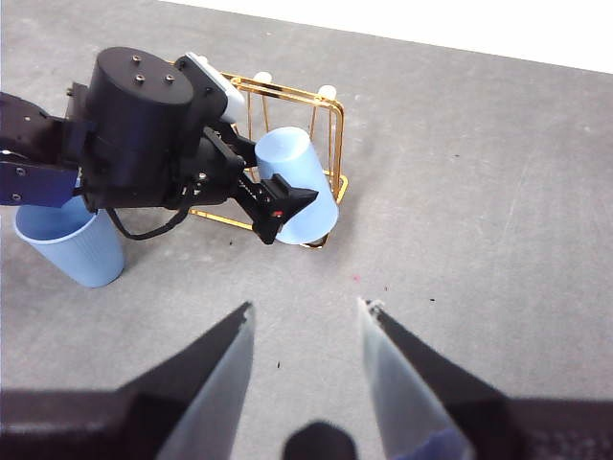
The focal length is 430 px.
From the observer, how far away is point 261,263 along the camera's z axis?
1.671 ft

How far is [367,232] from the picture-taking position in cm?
53.7

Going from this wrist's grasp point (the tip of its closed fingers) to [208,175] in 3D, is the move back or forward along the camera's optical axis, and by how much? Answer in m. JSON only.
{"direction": "forward", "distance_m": 0.189}

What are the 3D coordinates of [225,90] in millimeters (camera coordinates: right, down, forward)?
(-66, -104, 325)

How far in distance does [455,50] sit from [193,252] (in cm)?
58.6

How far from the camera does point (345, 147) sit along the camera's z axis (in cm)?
62.7

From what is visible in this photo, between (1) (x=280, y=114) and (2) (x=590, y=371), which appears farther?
(1) (x=280, y=114)

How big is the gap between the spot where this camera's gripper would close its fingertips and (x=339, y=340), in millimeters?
334

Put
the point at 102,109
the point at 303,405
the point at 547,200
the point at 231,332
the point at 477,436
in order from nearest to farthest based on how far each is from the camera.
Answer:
the point at 477,436 < the point at 231,332 < the point at 102,109 < the point at 303,405 < the point at 547,200

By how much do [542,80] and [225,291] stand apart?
621mm

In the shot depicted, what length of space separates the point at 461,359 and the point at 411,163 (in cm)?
28.1

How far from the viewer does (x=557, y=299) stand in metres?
0.482

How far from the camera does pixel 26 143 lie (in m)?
0.271

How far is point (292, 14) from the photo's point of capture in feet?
2.706

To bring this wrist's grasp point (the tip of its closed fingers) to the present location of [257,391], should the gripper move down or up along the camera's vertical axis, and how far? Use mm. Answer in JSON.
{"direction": "down", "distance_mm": 133}

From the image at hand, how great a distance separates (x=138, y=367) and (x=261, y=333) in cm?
12.6

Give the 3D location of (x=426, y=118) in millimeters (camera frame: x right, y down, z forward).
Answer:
(173, -170, 664)

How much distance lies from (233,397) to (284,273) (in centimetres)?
39.8

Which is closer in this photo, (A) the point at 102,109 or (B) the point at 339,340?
(A) the point at 102,109

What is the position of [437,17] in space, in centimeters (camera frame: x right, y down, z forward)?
(21.5, -36.8, 75.7)

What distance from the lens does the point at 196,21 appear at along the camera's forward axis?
0.821 m

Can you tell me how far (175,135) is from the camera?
0.291m

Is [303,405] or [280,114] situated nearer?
[303,405]

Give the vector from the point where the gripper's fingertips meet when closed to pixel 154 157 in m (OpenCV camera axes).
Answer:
(-0.107, -0.074, 0.158)

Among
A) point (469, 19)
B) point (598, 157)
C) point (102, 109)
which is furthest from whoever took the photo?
point (469, 19)

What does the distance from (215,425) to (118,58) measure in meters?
0.249

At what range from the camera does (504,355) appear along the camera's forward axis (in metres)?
0.444
